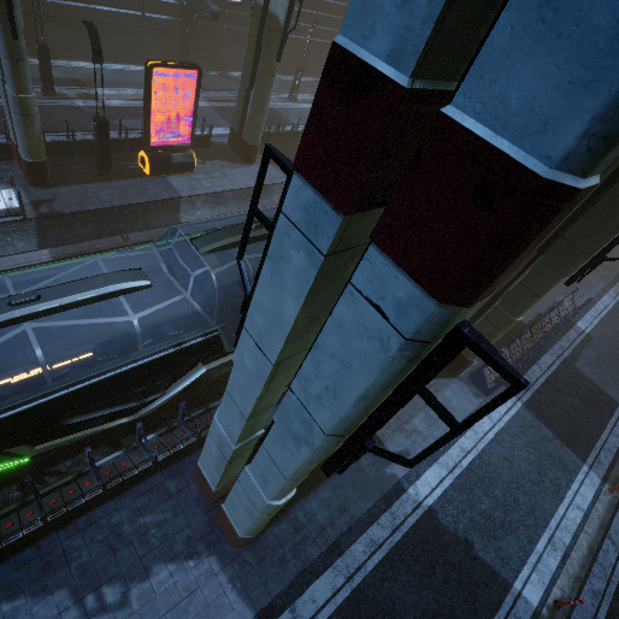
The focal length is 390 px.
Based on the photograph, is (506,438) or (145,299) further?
(506,438)

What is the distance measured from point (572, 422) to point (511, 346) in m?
3.74

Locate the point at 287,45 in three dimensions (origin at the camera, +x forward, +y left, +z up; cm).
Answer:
(3231, 198, 2221)

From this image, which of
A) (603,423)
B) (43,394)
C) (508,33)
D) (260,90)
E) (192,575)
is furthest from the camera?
(260,90)

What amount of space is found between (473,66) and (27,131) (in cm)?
1672

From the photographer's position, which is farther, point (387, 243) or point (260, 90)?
point (260, 90)

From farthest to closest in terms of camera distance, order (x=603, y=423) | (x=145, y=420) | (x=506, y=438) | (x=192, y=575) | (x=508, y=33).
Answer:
(x=603, y=423), (x=506, y=438), (x=145, y=420), (x=192, y=575), (x=508, y=33)

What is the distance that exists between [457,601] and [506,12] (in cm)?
1271

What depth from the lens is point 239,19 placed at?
28.3 m

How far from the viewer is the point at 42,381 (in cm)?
787

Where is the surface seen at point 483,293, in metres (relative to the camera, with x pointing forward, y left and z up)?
(3.04, -1.32, 0.12)

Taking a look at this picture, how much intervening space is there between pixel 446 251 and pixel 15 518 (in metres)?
10.2

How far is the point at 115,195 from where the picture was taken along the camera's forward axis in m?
16.5

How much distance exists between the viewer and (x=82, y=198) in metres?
15.7

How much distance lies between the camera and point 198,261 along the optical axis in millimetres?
17011

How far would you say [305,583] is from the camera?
9.43 meters

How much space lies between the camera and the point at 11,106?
1314 centimetres

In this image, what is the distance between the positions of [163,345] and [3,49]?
11552 millimetres

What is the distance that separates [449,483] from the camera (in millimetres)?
12655

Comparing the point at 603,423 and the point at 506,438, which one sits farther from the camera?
the point at 603,423

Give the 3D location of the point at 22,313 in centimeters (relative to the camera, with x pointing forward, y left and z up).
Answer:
(676, 528, -8)

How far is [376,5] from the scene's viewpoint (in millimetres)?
2741

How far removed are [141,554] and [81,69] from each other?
2719cm
